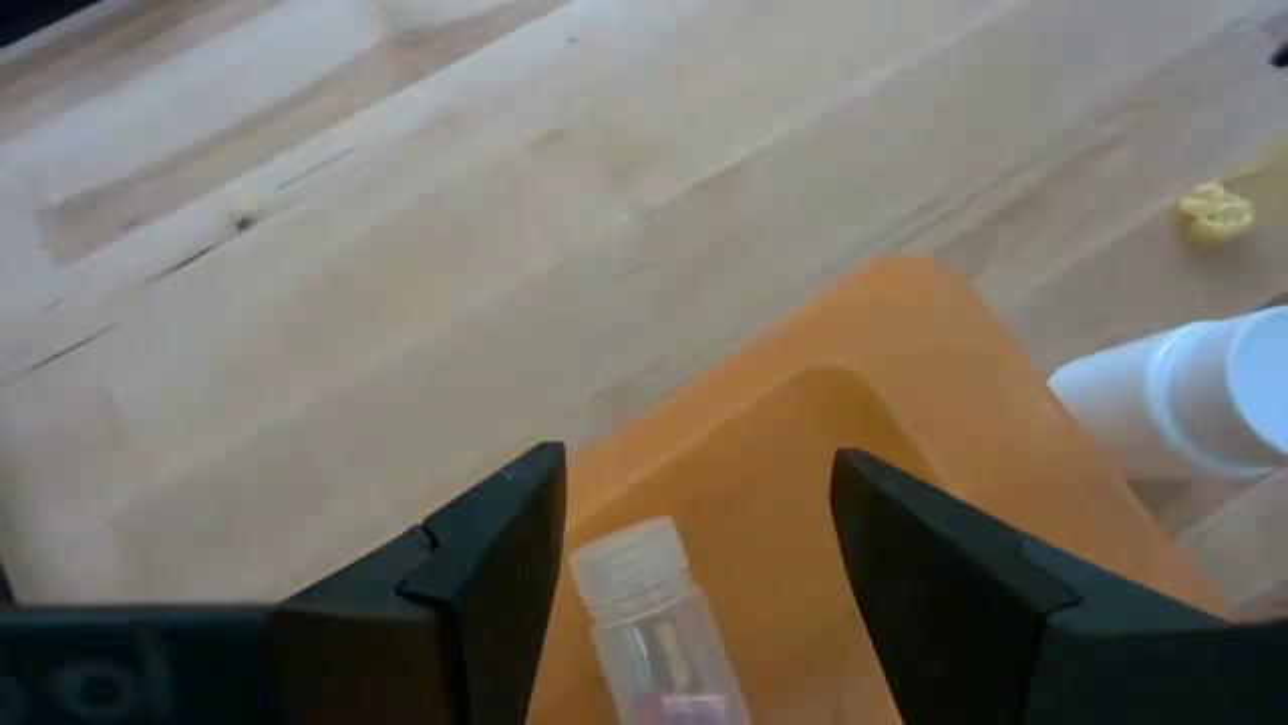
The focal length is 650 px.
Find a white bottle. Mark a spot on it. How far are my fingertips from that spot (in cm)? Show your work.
Where the fingertips would meet: pixel (709, 482), depth: about 11.0 cm
White bottle: pixel (1174, 395), depth: about 15.9 cm
Forward = object depth - fingertip depth = 15.9 - 11.0 = 4.9 cm
Right of the fingertips: about 11.9 cm
Down from the fingertips: about -1.2 cm
Total distance = sqrt(forward^2 + right^2 + down^2) = sqrt(4.9^2 + 11.9^2 + (-1.2)^2) = 12.9 cm
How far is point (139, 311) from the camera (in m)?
0.221
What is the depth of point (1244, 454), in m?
0.148
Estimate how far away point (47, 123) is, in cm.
23.5
